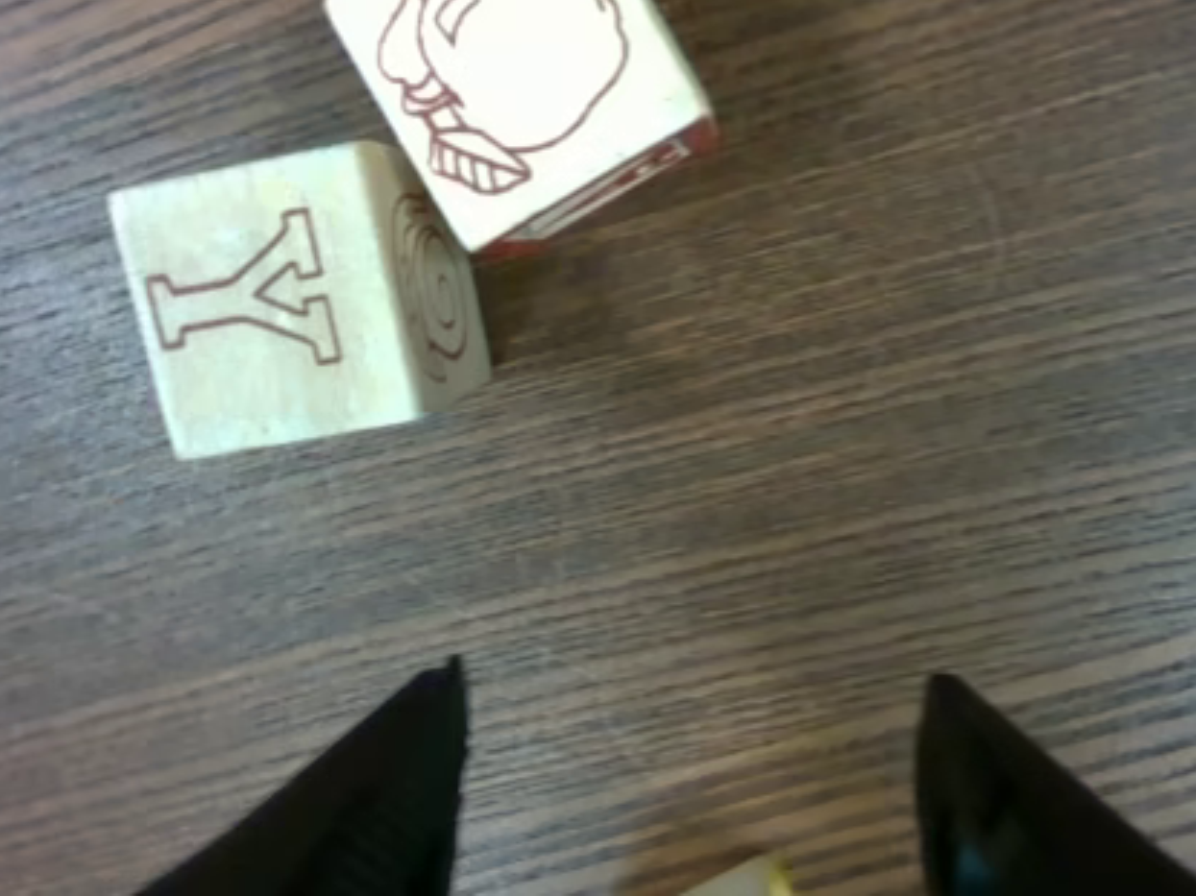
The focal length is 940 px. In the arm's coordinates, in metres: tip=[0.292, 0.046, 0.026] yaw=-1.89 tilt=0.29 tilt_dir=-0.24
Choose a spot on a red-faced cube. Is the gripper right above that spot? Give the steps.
Red-faced cube: pixel (500, 21)
Going straight down, the gripper lands at: (697, 584)
Offset right in the image ~ -0.020 m
Offset up in the image ~ 0.070 m
Image right, in the arm's axes = (cos(yaw), sin(yaw)) = (cos(-1.89), sin(-1.89)) = (-0.314, -0.949)
Image up, in the arm's axes = (-sin(yaw), cos(yaw)) = (0.949, -0.314)
Move = offset right * image right + offset up * image up = -0.020 * (-0.314, -0.949) + 0.070 * (0.949, -0.314) = (0.073, -0.003) m
Target = tip + move = (0.292, 0.046) + (0.073, -0.003) = (0.365, 0.043) m
Distance to move = sqrt(0.073**2 + (-0.003)**2) = 0.073 m
Lined up (within 0.02 m)? 0.073 >= 0.02, so no
